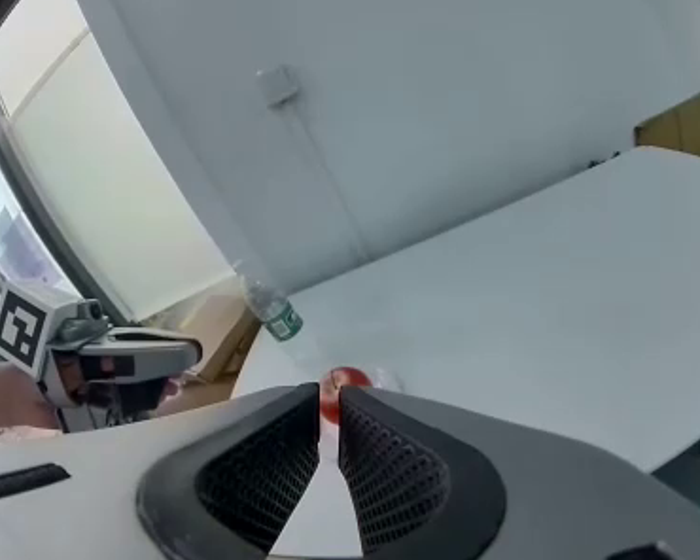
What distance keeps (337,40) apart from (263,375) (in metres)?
0.76

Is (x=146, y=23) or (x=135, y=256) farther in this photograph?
(x=135, y=256)

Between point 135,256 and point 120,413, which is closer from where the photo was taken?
point 120,413

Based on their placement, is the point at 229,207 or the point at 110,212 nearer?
the point at 229,207

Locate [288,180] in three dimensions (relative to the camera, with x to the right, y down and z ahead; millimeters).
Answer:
(-156, -252, 688)

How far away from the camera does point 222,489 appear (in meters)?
0.05

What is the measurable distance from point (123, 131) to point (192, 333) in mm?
801

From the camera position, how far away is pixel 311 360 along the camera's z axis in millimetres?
534

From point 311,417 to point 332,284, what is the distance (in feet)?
2.09

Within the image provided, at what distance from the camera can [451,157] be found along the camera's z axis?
0.69 meters

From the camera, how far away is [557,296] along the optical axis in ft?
1.25

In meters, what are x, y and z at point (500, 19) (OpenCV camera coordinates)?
(0.399, -0.643, 0.510)

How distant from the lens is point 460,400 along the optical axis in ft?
1.13

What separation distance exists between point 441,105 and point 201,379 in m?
0.89

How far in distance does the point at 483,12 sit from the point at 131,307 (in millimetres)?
1761

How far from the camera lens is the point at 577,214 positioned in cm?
47.9

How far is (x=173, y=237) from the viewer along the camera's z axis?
100.7 cm

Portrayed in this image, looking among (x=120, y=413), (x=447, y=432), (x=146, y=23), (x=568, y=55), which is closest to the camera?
(x=447, y=432)

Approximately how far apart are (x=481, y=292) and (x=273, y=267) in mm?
559

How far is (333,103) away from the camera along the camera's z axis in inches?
23.71

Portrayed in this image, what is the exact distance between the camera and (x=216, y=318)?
2.392 ft

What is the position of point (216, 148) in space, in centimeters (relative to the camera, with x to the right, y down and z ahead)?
(-33.5, -32.6, 62.6)

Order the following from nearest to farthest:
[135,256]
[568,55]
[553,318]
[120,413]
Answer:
[120,413]
[553,318]
[568,55]
[135,256]
